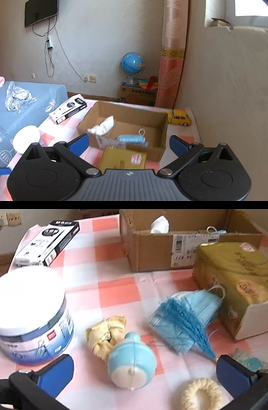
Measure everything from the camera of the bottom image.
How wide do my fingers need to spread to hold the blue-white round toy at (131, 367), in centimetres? 4.7 cm wide.
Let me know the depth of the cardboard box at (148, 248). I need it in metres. I'd estimate 0.330 m.
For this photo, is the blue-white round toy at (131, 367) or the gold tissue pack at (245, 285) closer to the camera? The blue-white round toy.
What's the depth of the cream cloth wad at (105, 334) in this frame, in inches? 9.7 in or so.
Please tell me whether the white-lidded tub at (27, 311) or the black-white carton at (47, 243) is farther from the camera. The black-white carton is deeper.
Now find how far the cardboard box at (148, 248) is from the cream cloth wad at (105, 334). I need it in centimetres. They're about 14.7 cm apart.
